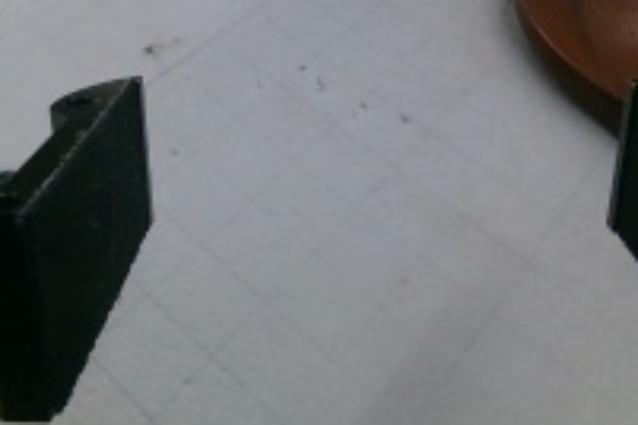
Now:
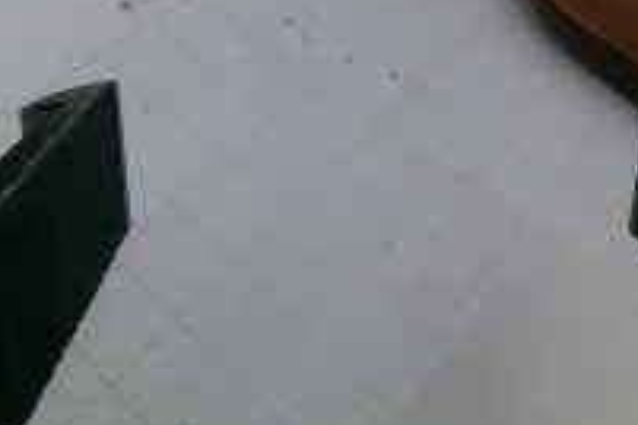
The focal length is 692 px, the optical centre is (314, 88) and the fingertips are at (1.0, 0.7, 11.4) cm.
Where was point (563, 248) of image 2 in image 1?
[566, 286]
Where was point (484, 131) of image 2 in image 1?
[490, 173]
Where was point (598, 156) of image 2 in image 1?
[596, 195]
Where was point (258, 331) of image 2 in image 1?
[287, 366]
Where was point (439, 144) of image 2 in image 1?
[449, 186]
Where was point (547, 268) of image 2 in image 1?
[551, 304]
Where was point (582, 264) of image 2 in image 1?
[583, 301]
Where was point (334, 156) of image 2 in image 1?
[352, 198]
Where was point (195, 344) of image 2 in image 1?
[228, 379]
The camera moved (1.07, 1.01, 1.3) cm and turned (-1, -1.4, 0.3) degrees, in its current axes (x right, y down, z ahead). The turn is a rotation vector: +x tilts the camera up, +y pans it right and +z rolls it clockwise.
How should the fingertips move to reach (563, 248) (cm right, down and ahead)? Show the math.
Match in image 1: (566, 286)
Lens distortion: small
With the camera's turn undone = (566, 286) rotated by (1, 1.4, -0.3) degrees = (585, 273)
Shift in y = 273 - 248 = 25 px
Pixels from centre = 273 - 88 = 185 px
Depth = (focal length * move down - pixels from centre * move ahead) / shift = (692 * 1.01 - 185 * 1.3) / 25 = (698.92 - 240.5) / 25 = 458.42 / 25 = 18.3 cm
Right of the camera = (x - centre x) * depth / focal length = (563 - 314) * 18.3 / 692 = 6.6 cm
Down from the camera = (y - centre y) * depth / focal length = (248 - 88) * 18.3 / 692 = 4.2 cm
From the fingertips = (right, down, depth) - fingertips = (6.6, 4.2, 18.3) - (1.0, 0.7, 11.4) = (5.6, 3.5, 6.9) cm
Between the fingers? no
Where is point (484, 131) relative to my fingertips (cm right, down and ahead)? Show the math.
Match in image 1: (490, 173)
Lens distortion: small
With the camera's turn undone = (490, 173) rotated by (1, 1.4, -0.3) degrees = (508, 160)
Shift in y = 160 - 131 = 29 px
Pixels from centre = 160 - 88 = 72 px
Depth = (focal length * move down - pixels from centre * move ahead) / shift = (692 * 1.01 - 72 * 1.3) / 29 = (698.92 - 93.6) / 29 = 605.32 / 29 = 20.9 cm
Right of the camera = (x - centre x) * depth / focal length = (484 - 314) * 20.9 / 692 = 5.1 cm
Down from the camera = (y - centre y) * depth / focal length = (131 - 88) * 20.9 / 692 = 1.3 cm
From the fingertips = (right, down, depth) - fingertips = (5.1, 1.3, 20.9) - (1.0, 0.7, 11.4) = (4.1, 0.6, 9.5) cm
Between the fingers? no
